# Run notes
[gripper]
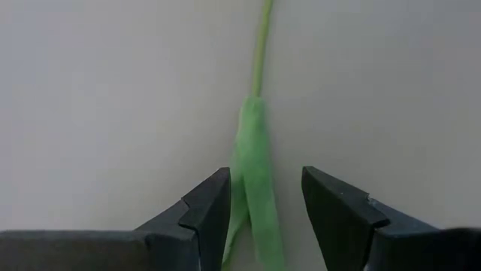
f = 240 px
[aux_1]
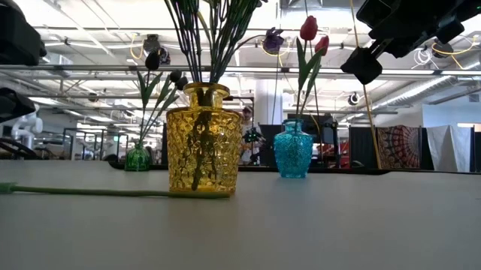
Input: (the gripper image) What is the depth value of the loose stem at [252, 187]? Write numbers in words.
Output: Twelve centimetres
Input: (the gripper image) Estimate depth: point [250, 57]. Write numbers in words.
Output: Thirteen centimetres
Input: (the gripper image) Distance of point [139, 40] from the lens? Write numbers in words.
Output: Twelve centimetres
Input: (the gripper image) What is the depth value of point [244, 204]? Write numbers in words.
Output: Twelve centimetres
